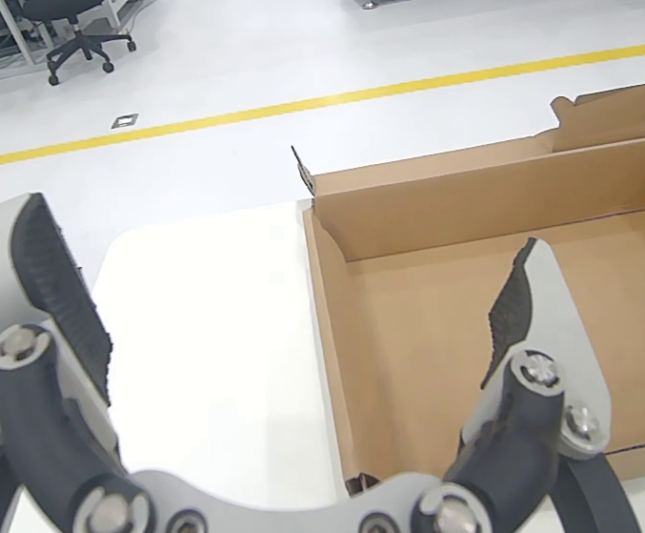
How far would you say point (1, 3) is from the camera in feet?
8.64

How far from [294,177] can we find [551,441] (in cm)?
170.3

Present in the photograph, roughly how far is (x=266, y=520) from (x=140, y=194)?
188.9 cm

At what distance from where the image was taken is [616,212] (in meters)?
0.41

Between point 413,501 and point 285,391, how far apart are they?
0.952 feet

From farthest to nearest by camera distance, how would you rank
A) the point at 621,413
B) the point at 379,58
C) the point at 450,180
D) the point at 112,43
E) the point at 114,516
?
the point at 112,43 → the point at 379,58 → the point at 450,180 → the point at 621,413 → the point at 114,516

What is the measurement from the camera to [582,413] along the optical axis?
86 mm

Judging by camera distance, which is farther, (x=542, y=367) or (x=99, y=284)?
(x=99, y=284)

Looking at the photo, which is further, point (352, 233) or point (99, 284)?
point (99, 284)

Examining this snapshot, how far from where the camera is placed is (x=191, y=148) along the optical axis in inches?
76.66

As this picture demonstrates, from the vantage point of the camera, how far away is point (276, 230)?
46.8 cm

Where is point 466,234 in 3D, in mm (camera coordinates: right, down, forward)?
(127, -29, 412)

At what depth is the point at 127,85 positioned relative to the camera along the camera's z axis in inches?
97.80

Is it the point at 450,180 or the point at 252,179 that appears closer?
the point at 450,180

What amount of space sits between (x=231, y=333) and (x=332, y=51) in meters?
2.37

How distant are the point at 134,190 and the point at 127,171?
0.497ft

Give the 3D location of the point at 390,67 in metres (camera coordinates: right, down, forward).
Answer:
(0.344, -0.996, 2.220)

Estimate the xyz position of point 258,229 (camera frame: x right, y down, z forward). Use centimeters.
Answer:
(-6.6, -3.9, 46.9)

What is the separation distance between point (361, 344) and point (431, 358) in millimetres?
53

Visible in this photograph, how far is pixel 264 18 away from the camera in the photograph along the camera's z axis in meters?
2.87

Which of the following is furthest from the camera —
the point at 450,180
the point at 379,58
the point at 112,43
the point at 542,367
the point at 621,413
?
the point at 112,43

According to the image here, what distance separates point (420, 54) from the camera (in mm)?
2272

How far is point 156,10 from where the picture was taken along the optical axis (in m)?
3.30
